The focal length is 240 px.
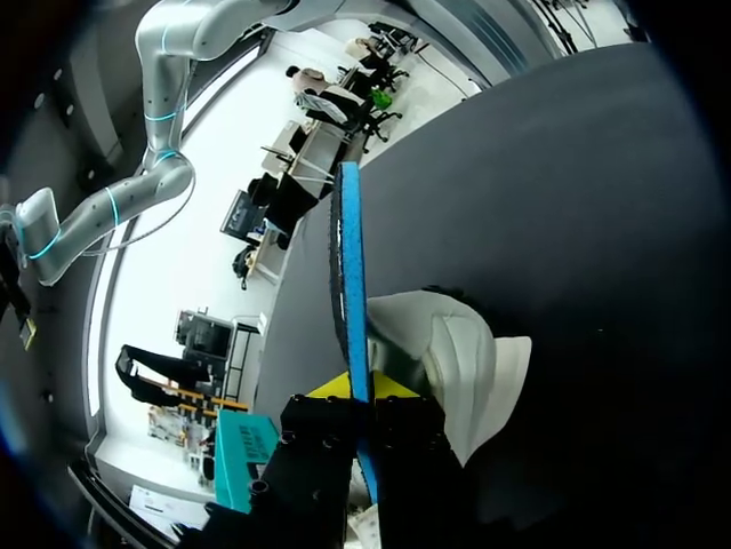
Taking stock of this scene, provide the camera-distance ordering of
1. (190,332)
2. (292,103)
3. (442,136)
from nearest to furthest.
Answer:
(442,136) → (190,332) → (292,103)

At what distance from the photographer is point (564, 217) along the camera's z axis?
0.453ft

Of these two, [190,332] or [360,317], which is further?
[190,332]

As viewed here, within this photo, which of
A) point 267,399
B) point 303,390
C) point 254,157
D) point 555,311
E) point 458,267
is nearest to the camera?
point 555,311

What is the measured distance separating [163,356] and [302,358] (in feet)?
6.486

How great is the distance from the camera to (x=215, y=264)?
2.543 metres

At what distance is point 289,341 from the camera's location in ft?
1.830

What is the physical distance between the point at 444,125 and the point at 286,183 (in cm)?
172.1

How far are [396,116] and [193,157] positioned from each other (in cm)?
269.8

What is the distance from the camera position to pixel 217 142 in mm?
2517

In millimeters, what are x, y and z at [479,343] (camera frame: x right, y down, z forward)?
(63, 35, 118)

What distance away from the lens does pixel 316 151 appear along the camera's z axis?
3.432 meters

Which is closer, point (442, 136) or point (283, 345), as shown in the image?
point (442, 136)

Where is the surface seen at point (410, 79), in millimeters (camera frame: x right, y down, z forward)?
(697, -2978, 2612)

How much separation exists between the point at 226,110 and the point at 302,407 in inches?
162.87

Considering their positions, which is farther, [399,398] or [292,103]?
[292,103]

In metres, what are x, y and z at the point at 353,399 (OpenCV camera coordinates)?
(-0.004, 0.048, 0.088)

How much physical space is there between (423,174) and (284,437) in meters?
0.347

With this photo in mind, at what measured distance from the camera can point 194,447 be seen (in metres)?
2.020

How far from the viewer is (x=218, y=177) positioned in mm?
2557

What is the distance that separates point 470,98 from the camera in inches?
10.78

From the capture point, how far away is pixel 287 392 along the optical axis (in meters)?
0.474

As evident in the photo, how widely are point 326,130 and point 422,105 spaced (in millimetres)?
2046
